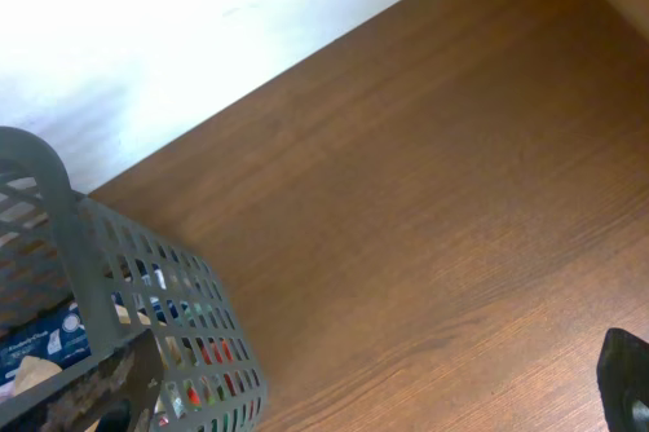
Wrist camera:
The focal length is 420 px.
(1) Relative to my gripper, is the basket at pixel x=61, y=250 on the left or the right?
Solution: left
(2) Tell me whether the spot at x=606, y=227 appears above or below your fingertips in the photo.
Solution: above
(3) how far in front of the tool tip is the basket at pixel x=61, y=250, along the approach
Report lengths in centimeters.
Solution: 13.9 centimeters
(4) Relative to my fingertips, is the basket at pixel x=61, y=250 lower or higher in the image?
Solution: higher
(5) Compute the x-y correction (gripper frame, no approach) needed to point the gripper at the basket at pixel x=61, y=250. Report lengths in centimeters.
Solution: 19.3 centimeters to the left, 6.0 centimeters down
